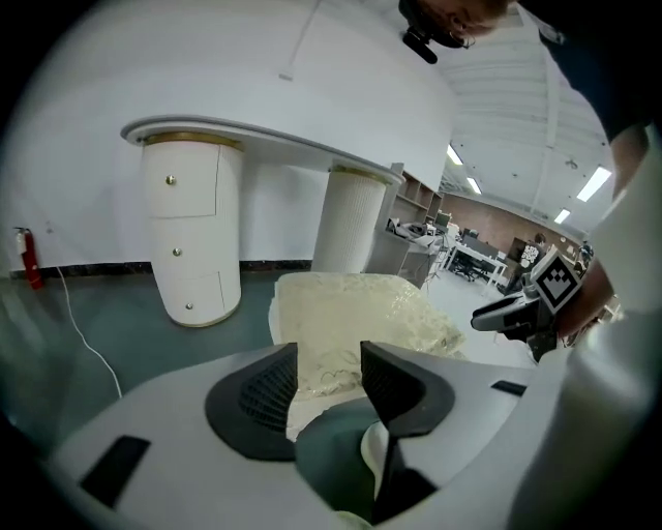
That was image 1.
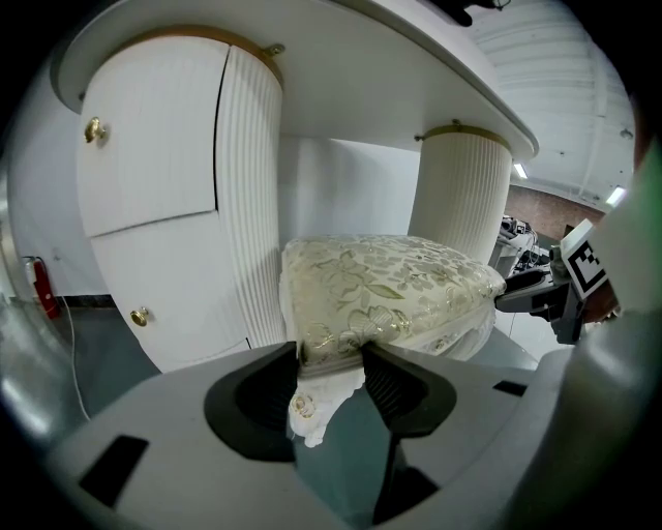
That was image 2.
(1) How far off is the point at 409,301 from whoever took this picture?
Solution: 0.114 m
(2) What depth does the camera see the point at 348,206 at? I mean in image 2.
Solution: 0.658 m
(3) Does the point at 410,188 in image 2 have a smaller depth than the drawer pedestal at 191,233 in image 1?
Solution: nope
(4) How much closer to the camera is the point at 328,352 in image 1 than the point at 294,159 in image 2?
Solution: 0.360 m
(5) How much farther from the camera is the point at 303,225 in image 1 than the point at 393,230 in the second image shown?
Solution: 0.295 m
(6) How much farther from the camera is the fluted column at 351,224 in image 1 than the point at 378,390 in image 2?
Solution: 0.611 m
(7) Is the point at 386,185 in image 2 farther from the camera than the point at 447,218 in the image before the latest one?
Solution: nope
